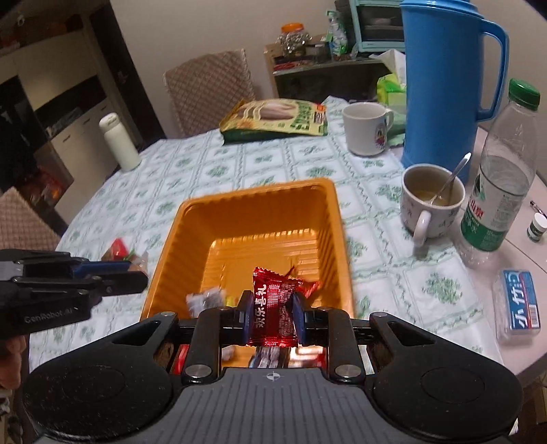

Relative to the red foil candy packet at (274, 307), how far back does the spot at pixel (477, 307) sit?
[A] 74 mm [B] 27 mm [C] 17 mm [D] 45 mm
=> A
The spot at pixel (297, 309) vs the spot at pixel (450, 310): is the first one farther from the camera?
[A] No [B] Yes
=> A
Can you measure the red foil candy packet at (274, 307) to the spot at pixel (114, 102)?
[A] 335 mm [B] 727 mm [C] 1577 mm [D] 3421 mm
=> D
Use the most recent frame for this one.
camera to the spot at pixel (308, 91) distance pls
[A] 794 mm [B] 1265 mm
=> B
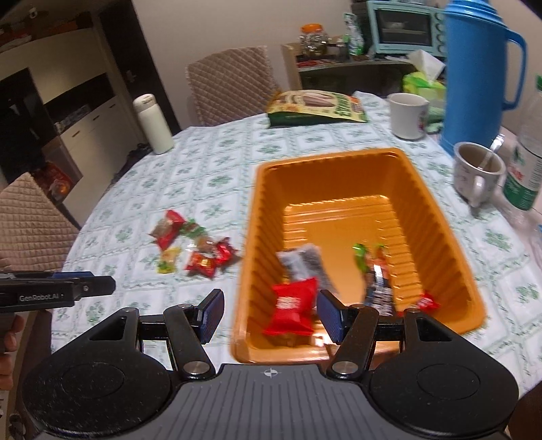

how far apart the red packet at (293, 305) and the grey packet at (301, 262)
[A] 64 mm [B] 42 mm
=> A
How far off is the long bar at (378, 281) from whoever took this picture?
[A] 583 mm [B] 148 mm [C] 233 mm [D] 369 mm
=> C
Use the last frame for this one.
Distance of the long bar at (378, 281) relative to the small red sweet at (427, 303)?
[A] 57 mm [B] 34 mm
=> A
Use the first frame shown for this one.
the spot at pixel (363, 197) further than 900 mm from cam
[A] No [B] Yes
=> A
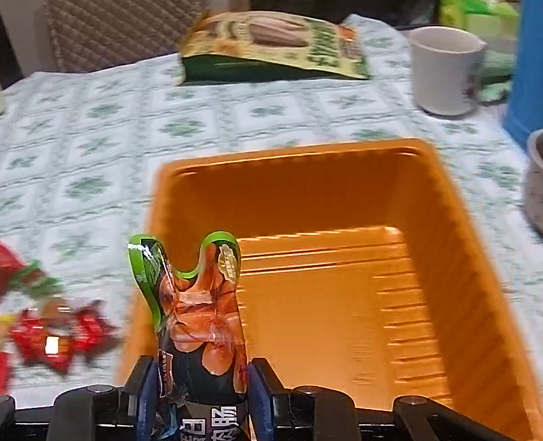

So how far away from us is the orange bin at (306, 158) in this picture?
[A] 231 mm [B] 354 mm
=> B
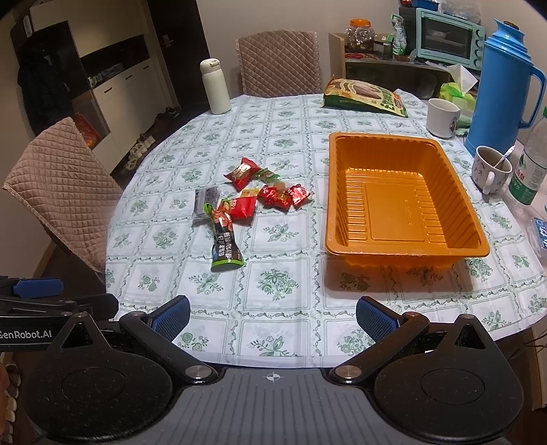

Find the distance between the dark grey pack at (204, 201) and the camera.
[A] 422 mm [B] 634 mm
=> A
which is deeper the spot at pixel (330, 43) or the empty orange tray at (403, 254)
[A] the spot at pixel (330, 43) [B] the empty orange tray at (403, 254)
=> A
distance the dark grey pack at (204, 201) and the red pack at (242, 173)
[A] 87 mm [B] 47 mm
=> A
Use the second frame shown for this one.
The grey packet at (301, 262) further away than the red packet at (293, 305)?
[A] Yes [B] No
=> A
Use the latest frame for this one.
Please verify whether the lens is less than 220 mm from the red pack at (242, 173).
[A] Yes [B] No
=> B
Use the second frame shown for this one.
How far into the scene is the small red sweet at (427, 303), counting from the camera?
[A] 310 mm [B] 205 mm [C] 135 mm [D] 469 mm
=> B
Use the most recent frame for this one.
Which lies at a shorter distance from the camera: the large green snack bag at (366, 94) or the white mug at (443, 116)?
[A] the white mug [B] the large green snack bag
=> A
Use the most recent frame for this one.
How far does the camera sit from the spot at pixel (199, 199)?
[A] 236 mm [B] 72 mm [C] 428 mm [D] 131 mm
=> C
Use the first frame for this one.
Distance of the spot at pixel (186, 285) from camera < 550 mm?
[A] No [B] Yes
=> B
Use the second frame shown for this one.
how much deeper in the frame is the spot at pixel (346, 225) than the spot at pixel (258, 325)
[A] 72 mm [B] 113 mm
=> B
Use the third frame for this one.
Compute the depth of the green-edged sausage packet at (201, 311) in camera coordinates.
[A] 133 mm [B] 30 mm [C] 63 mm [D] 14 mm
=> A
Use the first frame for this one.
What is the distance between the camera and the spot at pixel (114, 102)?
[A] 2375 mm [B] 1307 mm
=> A
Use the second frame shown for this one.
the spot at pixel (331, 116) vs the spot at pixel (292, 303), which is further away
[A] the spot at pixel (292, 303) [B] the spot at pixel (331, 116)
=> B
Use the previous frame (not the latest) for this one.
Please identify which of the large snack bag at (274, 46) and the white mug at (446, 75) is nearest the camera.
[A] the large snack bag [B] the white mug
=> B
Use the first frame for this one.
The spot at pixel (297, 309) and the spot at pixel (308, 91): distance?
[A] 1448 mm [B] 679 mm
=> A
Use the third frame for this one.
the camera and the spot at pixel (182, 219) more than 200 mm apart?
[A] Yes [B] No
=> A
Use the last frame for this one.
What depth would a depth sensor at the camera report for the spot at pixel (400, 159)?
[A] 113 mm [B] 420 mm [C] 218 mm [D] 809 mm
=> B
